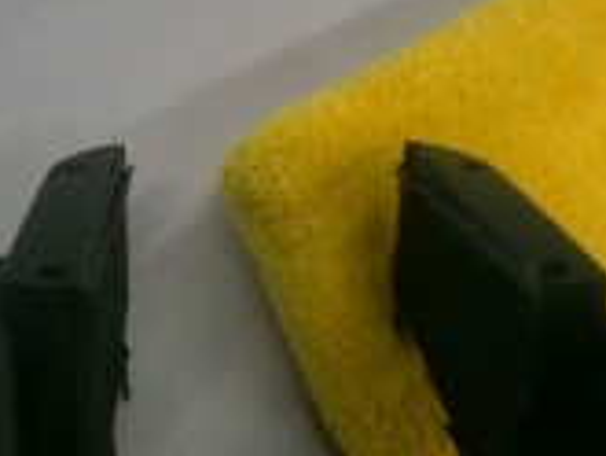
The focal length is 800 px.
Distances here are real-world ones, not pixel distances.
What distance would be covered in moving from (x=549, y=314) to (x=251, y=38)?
82 mm

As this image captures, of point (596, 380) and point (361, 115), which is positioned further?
point (361, 115)

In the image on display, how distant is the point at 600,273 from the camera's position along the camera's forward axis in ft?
0.250

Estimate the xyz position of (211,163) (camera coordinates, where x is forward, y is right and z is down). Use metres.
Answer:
(0.128, -0.015, -0.010)

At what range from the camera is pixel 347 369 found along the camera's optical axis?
97mm

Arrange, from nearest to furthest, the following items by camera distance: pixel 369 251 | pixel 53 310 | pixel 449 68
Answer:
pixel 53 310
pixel 369 251
pixel 449 68

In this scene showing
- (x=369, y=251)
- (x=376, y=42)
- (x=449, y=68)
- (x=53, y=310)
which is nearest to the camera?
(x=53, y=310)

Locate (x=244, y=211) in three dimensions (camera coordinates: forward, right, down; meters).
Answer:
(0.113, -0.009, -0.002)

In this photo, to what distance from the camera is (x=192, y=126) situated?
0.129 metres

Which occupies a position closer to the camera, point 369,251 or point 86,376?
point 86,376

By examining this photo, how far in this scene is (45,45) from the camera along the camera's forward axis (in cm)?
12.5

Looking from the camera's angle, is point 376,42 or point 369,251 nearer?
point 369,251

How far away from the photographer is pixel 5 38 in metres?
0.122

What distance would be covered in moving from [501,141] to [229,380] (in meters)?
0.055

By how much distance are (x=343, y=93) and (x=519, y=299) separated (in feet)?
0.161

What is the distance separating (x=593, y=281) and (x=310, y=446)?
0.055 meters

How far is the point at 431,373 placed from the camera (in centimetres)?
9.2

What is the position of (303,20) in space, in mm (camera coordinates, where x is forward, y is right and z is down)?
(145, 0, -38)

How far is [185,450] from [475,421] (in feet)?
0.143

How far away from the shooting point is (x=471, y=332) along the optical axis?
84mm

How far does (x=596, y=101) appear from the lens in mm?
142

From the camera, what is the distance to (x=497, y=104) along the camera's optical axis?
129 millimetres
